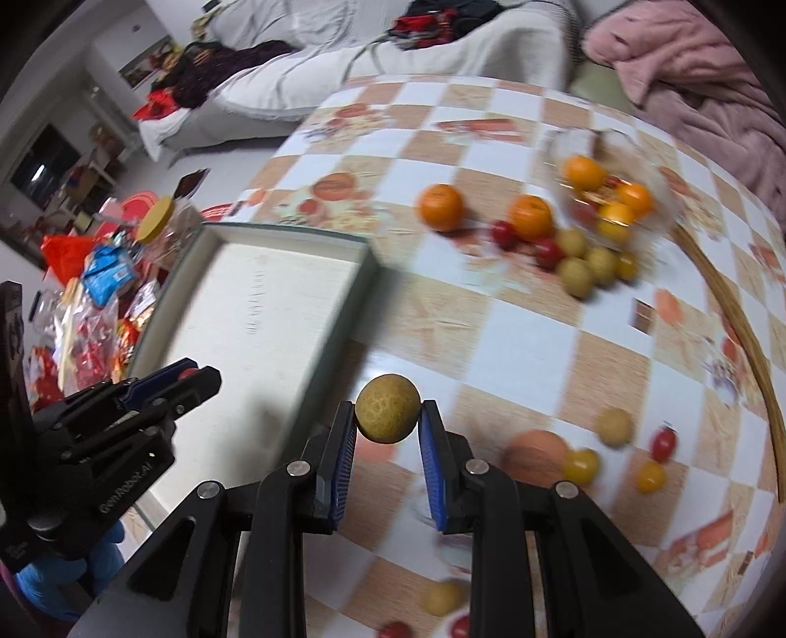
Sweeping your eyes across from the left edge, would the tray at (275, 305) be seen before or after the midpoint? Before
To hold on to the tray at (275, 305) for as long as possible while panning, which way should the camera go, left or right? Left
